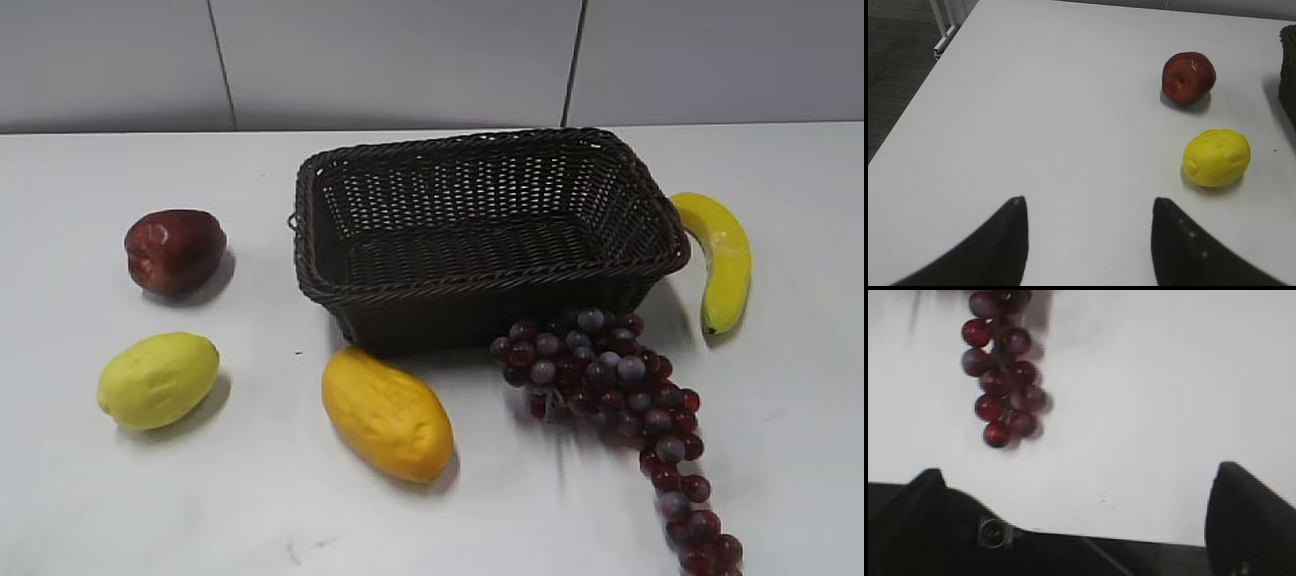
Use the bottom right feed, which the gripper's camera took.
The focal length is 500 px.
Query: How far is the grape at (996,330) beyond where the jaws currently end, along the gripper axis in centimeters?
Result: Approx. 18.9 centimeters
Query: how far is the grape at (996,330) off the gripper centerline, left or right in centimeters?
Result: 4.6 centimeters to the left
